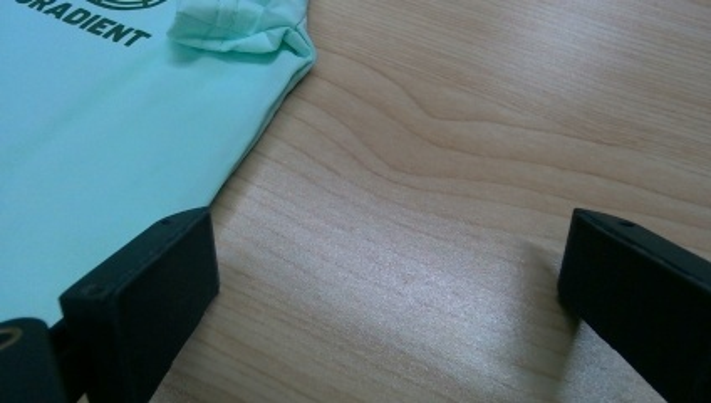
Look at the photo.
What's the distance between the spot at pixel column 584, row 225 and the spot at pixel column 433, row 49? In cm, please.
9.0 cm
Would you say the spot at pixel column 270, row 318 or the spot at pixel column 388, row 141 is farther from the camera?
the spot at pixel column 388, row 141
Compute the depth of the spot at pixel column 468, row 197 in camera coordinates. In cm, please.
11.0 cm
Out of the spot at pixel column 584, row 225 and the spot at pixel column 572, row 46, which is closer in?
the spot at pixel column 584, row 225
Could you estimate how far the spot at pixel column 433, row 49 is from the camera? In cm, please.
13.8 cm
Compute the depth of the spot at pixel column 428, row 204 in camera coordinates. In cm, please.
10.9 cm
